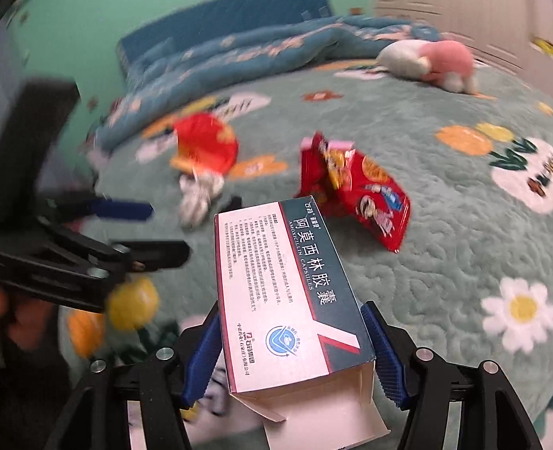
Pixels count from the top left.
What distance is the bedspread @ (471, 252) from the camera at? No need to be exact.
15 cm
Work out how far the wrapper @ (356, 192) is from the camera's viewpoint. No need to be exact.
17 cm
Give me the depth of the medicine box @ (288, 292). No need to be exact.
11 cm
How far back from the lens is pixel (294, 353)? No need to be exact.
9 cm
